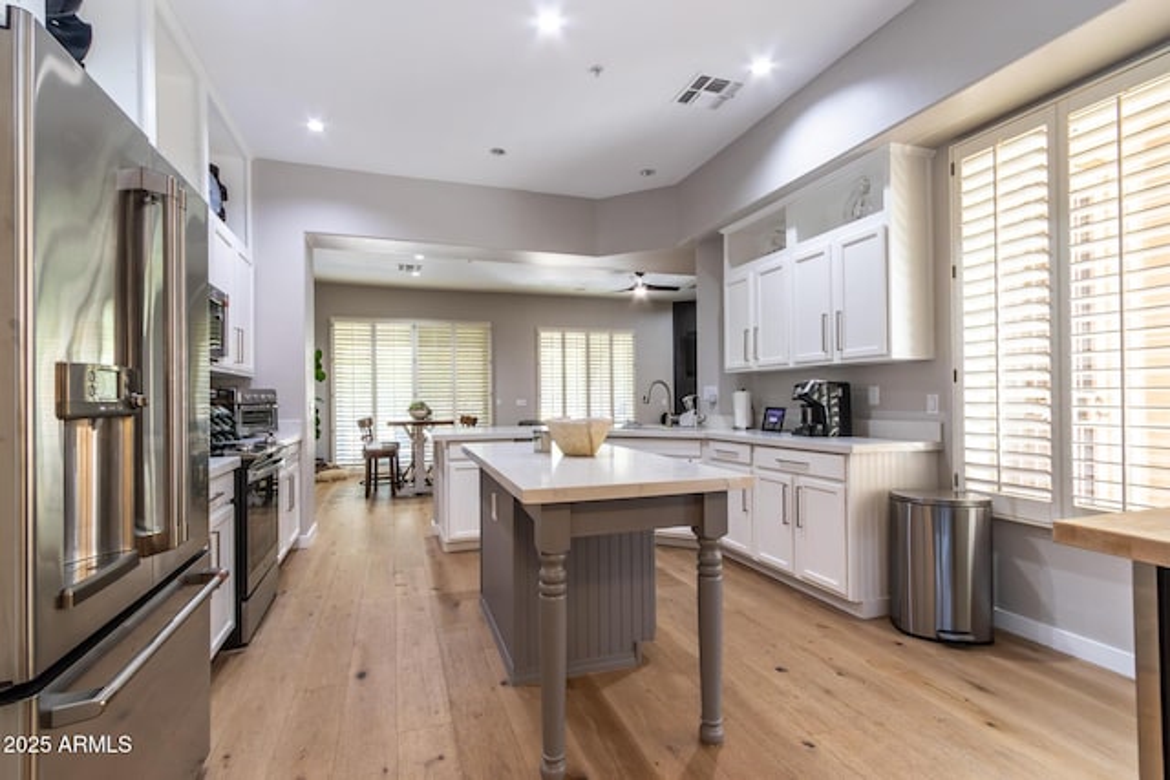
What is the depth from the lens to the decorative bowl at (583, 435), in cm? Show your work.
Edge pixels: (546, 425), (612, 425)
True span across the line of sight ≈ 29.1 cm
Span in pixels = 612 − 546 = 66 px
Focal length ≈ 550 px
Distance from the camera = focal length × true span / span in pixels = 550 × 29.1 / 66 = 242.5 cm
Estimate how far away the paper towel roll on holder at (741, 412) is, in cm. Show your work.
Edge pixels: (741, 389), (743, 430)
True span across the line of sight ≈ 32.4 cm
Span in pixels = √((743 − 741)² + (430 − 389)²) = 41 px
Distance from the camera = focal length × true span / span in pixels = 550 × 32.4 / 41 = 434.6 cm
